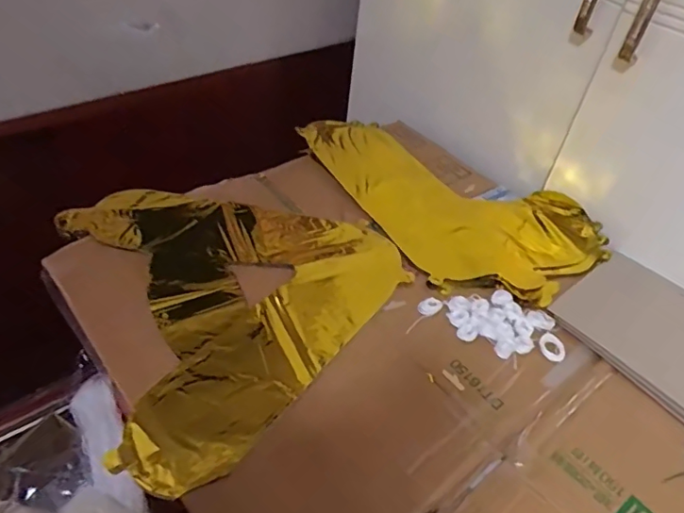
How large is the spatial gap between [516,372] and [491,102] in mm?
467

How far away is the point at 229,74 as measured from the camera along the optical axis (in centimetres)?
101.4

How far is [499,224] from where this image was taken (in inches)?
28.07

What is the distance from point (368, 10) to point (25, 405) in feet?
3.887

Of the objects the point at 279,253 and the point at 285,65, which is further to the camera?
the point at 285,65

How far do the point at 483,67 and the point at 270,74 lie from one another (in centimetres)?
43.2

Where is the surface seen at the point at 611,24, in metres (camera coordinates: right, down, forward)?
(0.300, -0.258, 0.607)

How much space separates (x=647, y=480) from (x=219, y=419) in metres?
0.387

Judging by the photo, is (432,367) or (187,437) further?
(432,367)

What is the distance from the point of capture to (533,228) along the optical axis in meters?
0.717

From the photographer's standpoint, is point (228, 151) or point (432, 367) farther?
point (228, 151)

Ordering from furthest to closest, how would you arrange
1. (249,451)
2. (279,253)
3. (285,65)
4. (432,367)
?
(285,65), (279,253), (432,367), (249,451)

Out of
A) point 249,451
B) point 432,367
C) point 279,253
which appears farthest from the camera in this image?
point 279,253

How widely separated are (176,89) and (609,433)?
2.750ft

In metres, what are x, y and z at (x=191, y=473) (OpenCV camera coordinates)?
(-0.126, 0.181, 0.444)

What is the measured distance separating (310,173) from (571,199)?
13.95 inches

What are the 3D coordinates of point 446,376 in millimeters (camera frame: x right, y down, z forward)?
(105, 121, 542)

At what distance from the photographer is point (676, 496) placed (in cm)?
47.8

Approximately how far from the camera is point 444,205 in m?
0.728

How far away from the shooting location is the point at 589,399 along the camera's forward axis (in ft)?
1.762

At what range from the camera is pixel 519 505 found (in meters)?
0.459

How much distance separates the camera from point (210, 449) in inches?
18.15

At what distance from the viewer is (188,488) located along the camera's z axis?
0.438 m
